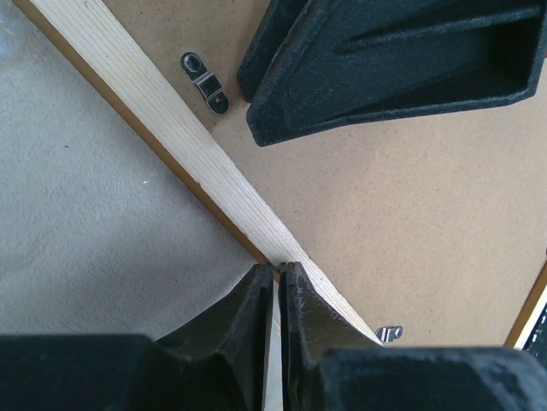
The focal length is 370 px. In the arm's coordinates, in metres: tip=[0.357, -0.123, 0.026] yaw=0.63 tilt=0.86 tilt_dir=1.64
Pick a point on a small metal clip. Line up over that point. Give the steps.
Small metal clip: pixel (202, 77)
Going straight down, the gripper lands at: (258, 260)
Gap right in the image ≈ -0.028 m
Gap up in the image ≈ 0.072 m
Image right, in the arm's axes = (cos(yaw), sin(yaw)) = (cos(0.63), sin(0.63)) = (0.808, 0.589)
Image up, in the arm's axes = (-sin(yaw), cos(yaw)) = (-0.589, 0.808)
Move = gap right × image right + gap up × image up = -0.028 × (0.808, 0.589) + 0.072 × (-0.589, 0.808) = (-0.065, 0.042) m
Target = tip + move = (0.357, -0.123) + (-0.065, 0.042) = (0.292, -0.081) m
Length of the move = √((-0.065)² + 0.042²) = 0.077 m
Already lined up (within 0.02 m)? 0.077 ≥ 0.02, so no
